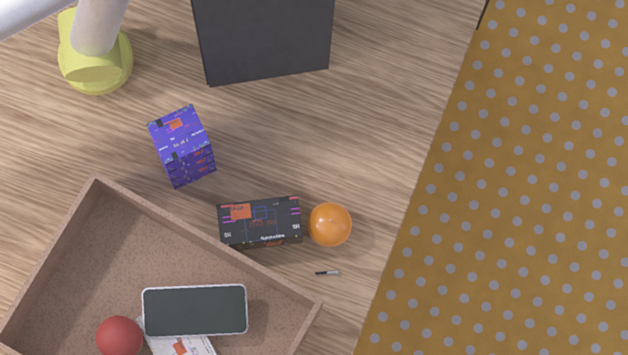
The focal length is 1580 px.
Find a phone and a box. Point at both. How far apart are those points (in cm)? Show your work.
Phone: at (195, 310), depth ≈ 242.5 cm
Box: at (182, 146), depth ≈ 231.6 cm
Difference in the image plane ≈ 25.0 cm
Depth difference = 242.5 − 231.6 = 10.9 cm
Total distance = √(difference in the image plane² + depth difference²) = √(25.0² + 10.9²) = 27.3 cm
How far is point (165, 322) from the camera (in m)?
2.426
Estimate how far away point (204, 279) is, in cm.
247.6
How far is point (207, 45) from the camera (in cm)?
230.4
